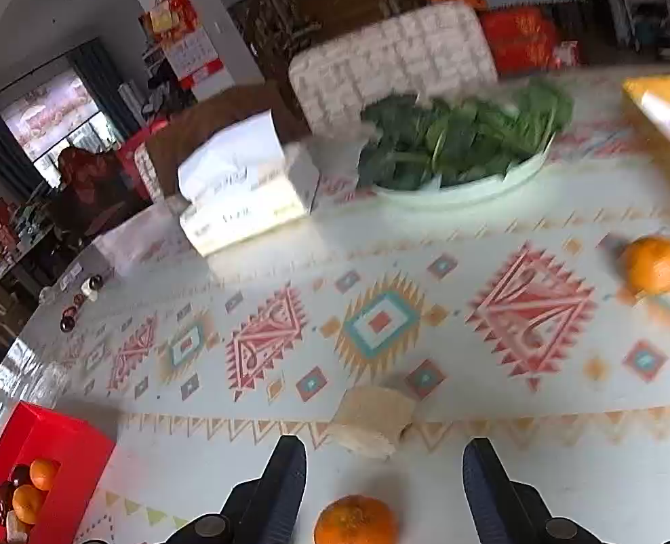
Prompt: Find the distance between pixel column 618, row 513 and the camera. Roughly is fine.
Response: Approx. 11 centimeters.

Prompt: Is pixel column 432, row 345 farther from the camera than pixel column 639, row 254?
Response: Yes.

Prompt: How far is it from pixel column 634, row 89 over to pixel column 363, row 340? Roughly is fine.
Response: Approx. 34 centimeters.

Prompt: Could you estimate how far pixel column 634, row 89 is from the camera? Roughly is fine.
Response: Approx. 29 centimeters.

